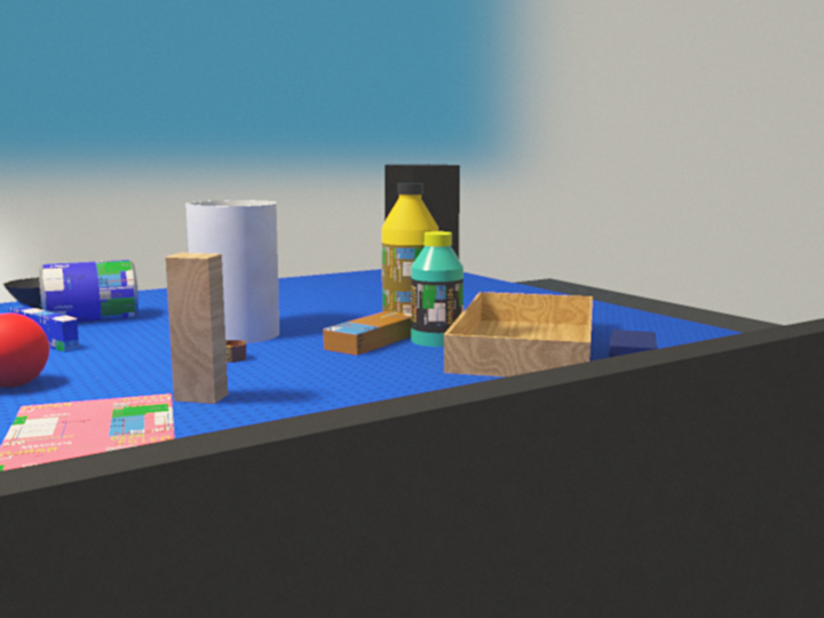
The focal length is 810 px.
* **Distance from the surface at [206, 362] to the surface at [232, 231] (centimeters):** 23.1
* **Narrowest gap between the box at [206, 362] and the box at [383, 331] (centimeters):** 17.2
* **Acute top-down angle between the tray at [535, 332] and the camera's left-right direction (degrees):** 77
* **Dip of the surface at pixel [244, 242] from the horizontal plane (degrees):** 90
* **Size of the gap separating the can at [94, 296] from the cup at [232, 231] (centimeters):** 10.5
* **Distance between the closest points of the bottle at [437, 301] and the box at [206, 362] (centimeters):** 25.3
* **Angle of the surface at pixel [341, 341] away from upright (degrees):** 0
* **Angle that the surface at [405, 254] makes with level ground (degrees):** 90
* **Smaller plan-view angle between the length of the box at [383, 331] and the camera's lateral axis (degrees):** 56
